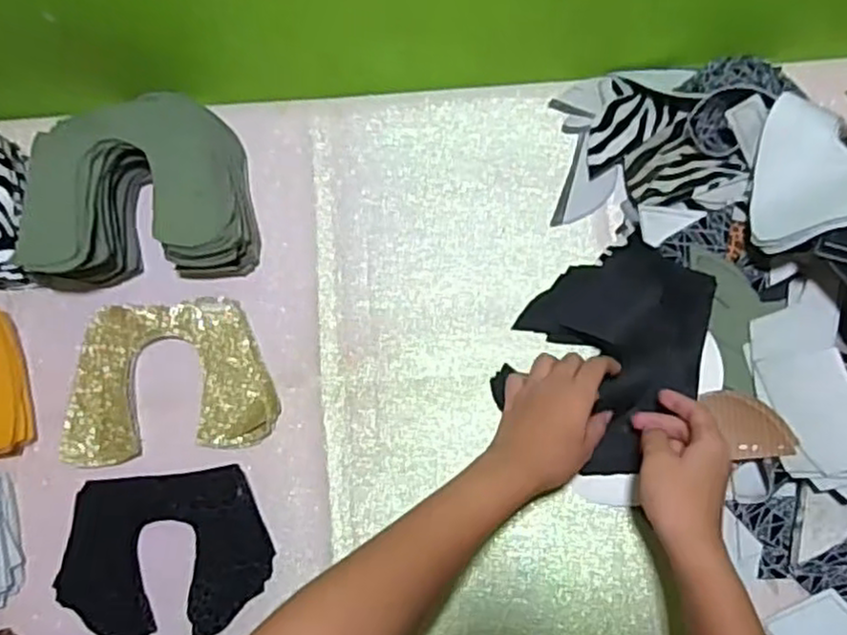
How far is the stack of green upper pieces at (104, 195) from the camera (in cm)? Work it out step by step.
Edge pixels: (19, 230), (260, 230)
Physical span ≈ 20.0 cm
Span in the image = 260 - 19 = 241 px
Focal length ≈ 700 px
Distance from the camera = focal length * physical span / span in the image = 700 * 20.0 / 241 = 58.1 cm
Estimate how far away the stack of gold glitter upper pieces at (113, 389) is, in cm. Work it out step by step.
Edge pixels: (65, 412), (280, 411)
Physical span ≈ 17.9 cm
Span in the image = sqrt((280 - 65)^2 + (412 - 411)^2) = 215 px
Distance from the camera = focal length * physical span / span in the image = 700 * 17.9 / 215 = 58.3 cm
